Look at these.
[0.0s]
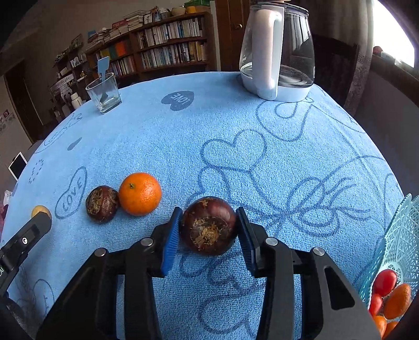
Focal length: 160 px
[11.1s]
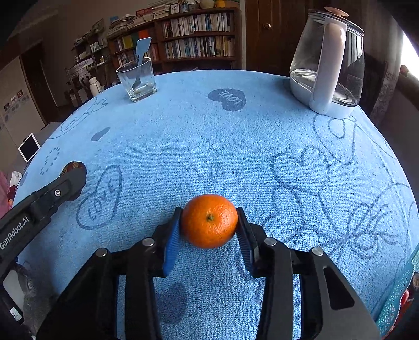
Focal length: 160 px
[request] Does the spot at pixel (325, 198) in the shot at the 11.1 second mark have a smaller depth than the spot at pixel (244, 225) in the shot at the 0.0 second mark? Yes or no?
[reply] no
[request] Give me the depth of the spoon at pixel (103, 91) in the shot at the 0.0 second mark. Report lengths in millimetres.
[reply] 260
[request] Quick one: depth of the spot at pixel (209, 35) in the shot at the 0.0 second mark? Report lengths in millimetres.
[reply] 1095
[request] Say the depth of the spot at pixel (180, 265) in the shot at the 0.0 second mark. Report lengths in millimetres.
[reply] 107
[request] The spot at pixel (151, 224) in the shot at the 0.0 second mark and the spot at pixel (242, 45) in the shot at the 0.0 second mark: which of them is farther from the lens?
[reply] spot at pixel (242, 45) in the shot at the 0.0 second mark
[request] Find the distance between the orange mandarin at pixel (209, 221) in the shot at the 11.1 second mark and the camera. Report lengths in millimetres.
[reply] 94
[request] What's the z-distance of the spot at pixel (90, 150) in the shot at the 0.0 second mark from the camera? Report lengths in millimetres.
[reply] 205
